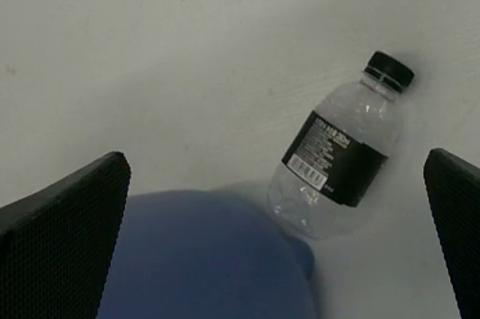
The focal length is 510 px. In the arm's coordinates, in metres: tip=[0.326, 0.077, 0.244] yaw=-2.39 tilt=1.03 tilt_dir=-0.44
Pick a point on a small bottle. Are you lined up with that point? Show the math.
Small bottle: at (339, 152)
Where the gripper would land if it went straight down: (457, 128)
Error right in the image ~ -0.062 m
Error up in the image ~ -0.016 m
Image right, in the arm's axes = (cos(yaw), sin(yaw)) = (cos(-2.39), sin(-2.39)) = (-0.731, -0.683)
Image up, in the arm's axes = (-sin(yaw), cos(yaw)) = (0.683, -0.731)
Move = error right * image right + error up * image up = -0.062 * (-0.731, -0.683) + (-0.016) * (0.683, -0.731) = (0.034, 0.054) m
New position = tip + move = (0.326, 0.077) + (0.034, 0.054) = (0.360, 0.131) m
Length of the move = sqrt(0.034**2 + 0.054**2) = 0.064 m
Lined up (within 0.02 m)? 0.064 >= 0.02, so no
